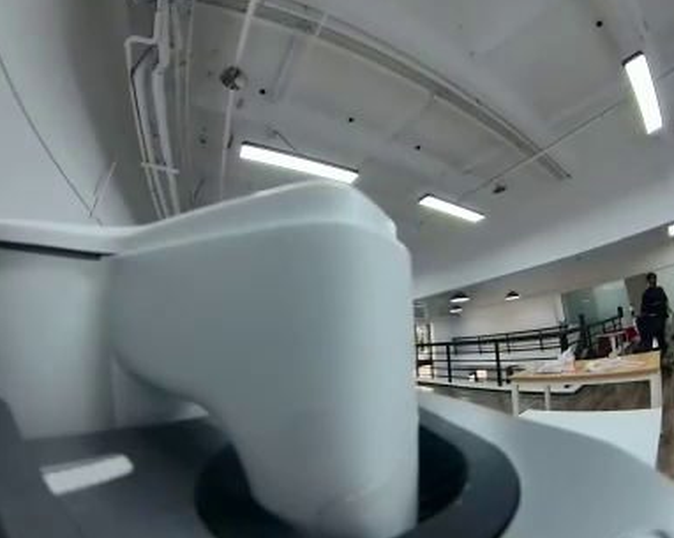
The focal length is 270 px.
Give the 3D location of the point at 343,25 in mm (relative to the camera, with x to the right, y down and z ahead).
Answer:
(-2, -1794, 1547)

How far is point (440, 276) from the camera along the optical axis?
5.546 metres

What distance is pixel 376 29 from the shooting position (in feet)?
5.198

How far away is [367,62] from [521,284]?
529.5 centimetres

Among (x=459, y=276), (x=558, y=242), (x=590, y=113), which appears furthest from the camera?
(x=459, y=276)

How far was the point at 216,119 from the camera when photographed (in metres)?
2.732

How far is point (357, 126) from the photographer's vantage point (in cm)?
281.0

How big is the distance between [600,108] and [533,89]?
975 mm

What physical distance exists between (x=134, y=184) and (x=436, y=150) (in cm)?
388.6

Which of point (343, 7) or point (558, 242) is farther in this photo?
point (558, 242)

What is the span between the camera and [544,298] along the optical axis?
4.685m

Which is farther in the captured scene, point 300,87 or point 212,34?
point 300,87

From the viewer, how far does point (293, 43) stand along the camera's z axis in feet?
5.911

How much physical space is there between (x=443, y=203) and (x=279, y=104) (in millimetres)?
2180

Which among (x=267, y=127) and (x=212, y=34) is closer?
(x=212, y=34)

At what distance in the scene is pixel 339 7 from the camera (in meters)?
1.436

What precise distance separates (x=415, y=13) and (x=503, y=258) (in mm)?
4021

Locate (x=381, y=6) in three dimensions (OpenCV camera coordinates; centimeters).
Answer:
(26.9, -188.1, 140.2)

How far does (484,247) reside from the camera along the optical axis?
455.2 centimetres

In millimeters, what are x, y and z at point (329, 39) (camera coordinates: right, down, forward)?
(-105, -1754, 1661)

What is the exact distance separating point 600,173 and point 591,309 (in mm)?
3305

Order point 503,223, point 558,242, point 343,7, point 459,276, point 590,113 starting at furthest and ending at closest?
point 459,276 > point 503,223 > point 558,242 > point 590,113 > point 343,7

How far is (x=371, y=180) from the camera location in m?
3.936
